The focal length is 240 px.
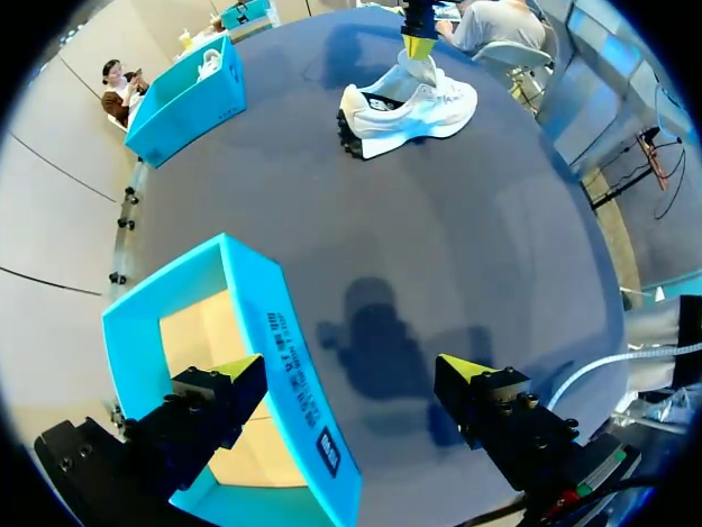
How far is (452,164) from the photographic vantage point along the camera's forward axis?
0.354m

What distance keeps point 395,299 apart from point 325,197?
188 mm

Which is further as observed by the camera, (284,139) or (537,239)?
(284,139)

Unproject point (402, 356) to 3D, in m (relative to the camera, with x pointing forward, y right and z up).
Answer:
(0.298, 0.070, -0.125)

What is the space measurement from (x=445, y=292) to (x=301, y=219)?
0.237 metres

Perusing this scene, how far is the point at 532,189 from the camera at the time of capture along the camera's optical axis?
13.03 inches

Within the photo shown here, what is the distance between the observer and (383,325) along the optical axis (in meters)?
0.310

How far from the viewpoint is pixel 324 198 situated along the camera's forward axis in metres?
0.360

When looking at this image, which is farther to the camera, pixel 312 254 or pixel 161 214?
pixel 161 214

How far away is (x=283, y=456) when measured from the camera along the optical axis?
27.2 cm

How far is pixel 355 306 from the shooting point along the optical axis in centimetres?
31.9

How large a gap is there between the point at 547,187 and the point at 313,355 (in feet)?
1.699

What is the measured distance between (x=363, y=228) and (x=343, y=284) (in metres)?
0.086

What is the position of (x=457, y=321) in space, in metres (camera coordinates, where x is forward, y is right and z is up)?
(0.300, 0.148, -0.081)

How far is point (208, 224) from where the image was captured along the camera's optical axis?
37.6 cm

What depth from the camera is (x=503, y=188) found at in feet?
1.103

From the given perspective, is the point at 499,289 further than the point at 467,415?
Yes

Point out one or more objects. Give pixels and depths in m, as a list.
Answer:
- sneaker (410, 106): 0.283 m
- blue box (187, 100): 0.329 m
- shoebox (281, 365): 0.217 m
